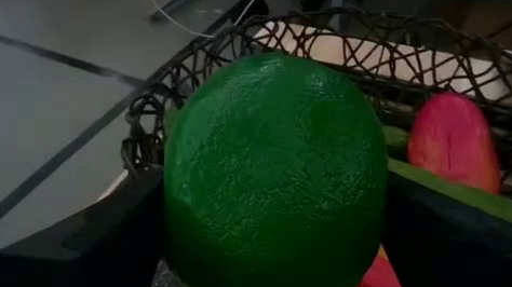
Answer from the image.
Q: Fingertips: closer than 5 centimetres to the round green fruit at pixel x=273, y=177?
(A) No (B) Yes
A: (B)
